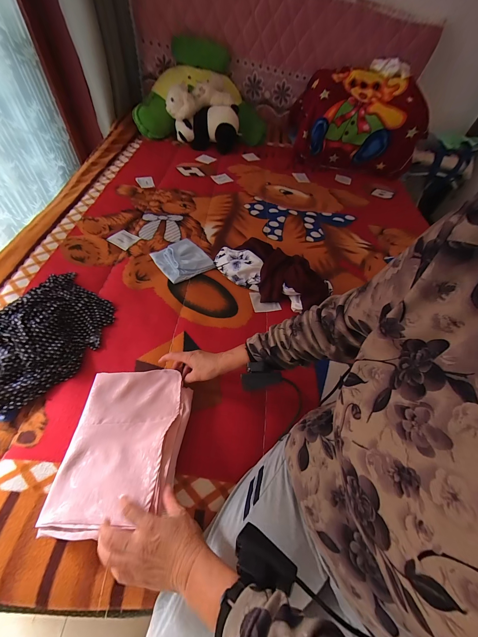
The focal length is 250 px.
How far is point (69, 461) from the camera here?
404 millimetres

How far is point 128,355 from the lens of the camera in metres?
0.586

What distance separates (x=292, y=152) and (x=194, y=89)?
553mm

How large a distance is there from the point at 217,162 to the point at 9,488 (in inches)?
50.21

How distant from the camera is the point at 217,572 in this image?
0.878 feet

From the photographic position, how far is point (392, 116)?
1.111m

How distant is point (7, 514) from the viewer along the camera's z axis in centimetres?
38.5

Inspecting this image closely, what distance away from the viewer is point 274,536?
1.104 ft

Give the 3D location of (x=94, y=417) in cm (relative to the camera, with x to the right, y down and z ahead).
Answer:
(-26.2, 17.9, 44.7)

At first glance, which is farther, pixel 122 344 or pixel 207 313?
pixel 207 313

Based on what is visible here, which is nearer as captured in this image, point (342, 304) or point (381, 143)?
point (342, 304)

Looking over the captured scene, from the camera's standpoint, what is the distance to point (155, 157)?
1095 mm

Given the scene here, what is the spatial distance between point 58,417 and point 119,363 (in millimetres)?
149

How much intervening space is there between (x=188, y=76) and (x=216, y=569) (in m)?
1.610

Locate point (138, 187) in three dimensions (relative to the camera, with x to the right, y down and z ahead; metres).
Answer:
(-0.396, -0.519, 0.971)

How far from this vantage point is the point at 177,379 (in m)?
0.508

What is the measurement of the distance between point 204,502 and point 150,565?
0.485 ft

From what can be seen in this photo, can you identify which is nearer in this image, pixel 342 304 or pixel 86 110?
pixel 342 304

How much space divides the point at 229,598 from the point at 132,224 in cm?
91.5

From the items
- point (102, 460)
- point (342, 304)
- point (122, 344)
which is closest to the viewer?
point (342, 304)

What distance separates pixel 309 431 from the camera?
367mm

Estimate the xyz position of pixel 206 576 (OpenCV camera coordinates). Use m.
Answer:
(-0.036, 0.280, 0.268)

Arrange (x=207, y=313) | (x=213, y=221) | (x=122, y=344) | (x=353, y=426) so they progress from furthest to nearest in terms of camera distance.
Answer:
(x=213, y=221), (x=207, y=313), (x=122, y=344), (x=353, y=426)
